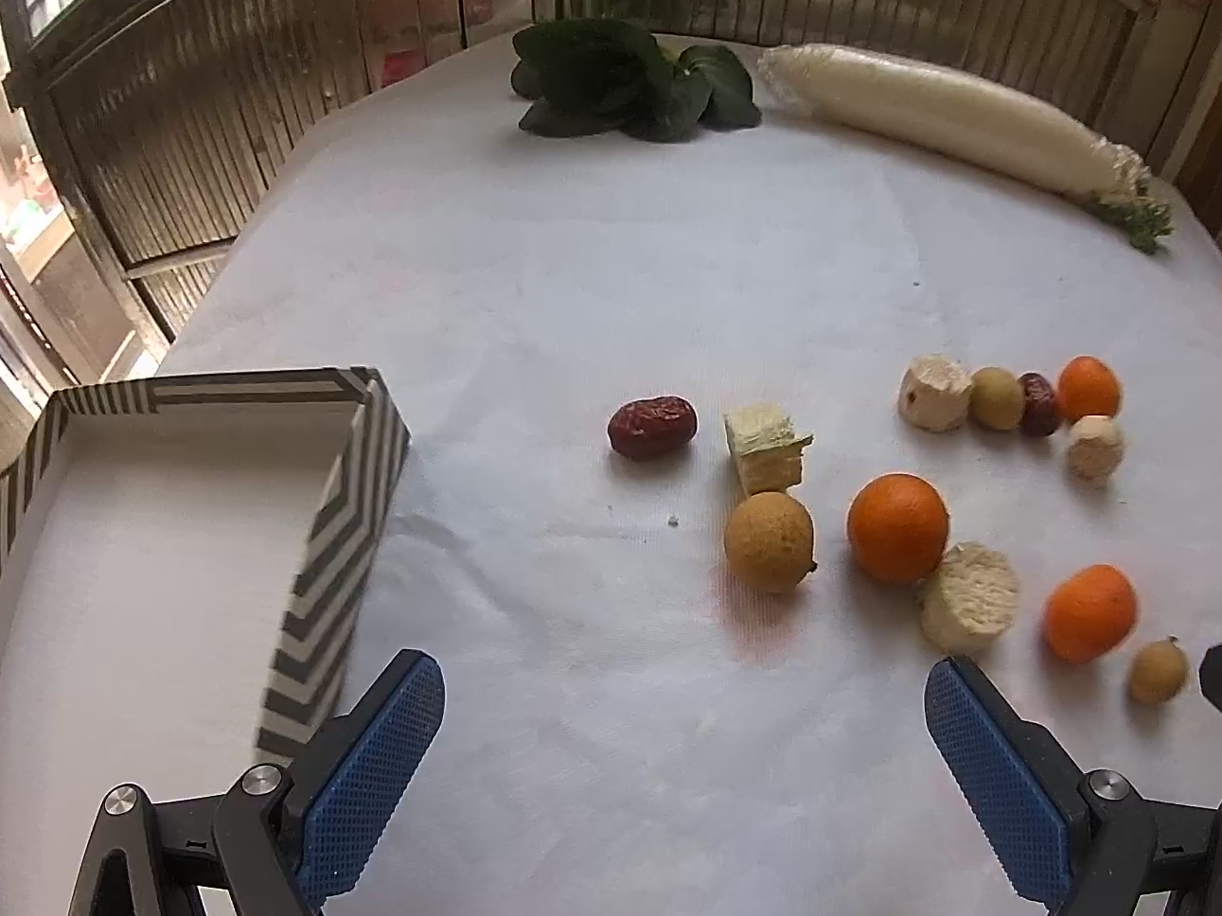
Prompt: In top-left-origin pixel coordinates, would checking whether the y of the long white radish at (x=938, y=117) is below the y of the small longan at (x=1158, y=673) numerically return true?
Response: Yes

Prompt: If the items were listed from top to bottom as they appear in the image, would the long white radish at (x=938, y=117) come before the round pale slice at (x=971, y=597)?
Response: Yes

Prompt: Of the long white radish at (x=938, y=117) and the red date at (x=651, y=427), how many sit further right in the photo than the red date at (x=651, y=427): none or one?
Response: One

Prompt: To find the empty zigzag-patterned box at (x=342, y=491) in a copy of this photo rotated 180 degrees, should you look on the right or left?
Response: Right

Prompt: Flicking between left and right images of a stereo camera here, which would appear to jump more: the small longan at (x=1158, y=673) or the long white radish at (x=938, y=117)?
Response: The small longan

